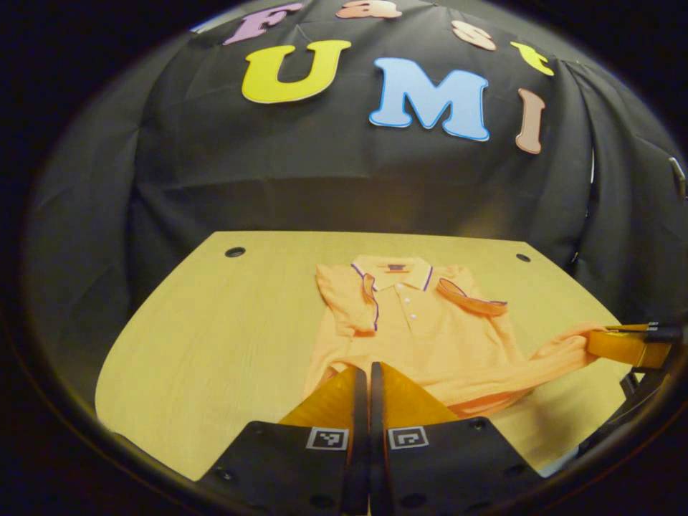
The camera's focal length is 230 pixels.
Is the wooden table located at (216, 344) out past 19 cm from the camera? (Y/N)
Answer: Y
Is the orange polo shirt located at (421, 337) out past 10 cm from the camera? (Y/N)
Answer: Y
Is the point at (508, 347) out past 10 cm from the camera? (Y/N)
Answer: Y
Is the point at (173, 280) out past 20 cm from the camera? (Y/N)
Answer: Y
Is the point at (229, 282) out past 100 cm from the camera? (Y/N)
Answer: N
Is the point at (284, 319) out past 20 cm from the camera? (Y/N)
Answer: Y
